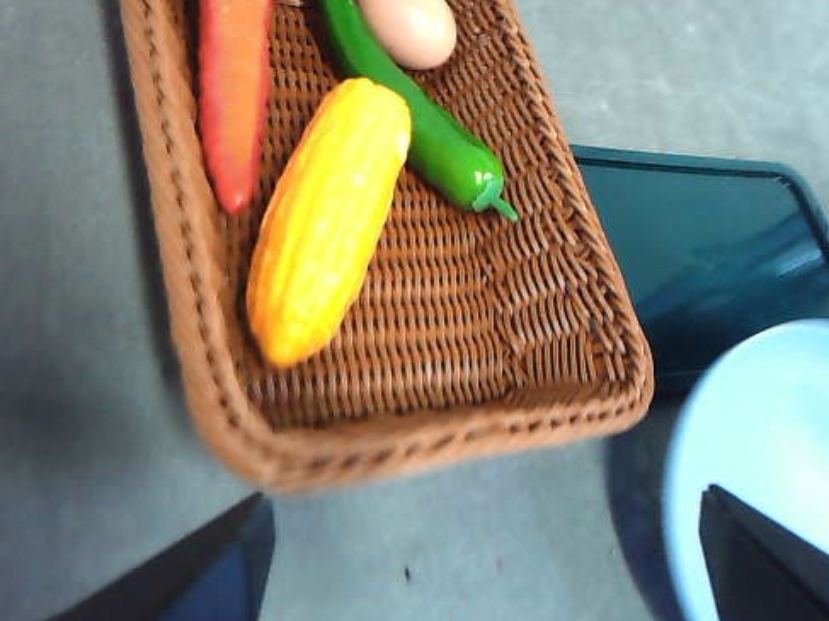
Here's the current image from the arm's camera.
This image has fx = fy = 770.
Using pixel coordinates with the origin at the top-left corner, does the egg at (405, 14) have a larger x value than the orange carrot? Yes
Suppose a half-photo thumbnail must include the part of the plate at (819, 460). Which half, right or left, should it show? Right
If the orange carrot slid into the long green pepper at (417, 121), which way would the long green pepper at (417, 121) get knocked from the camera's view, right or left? Right
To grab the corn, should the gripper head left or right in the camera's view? Left
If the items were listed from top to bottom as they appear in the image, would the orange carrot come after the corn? No
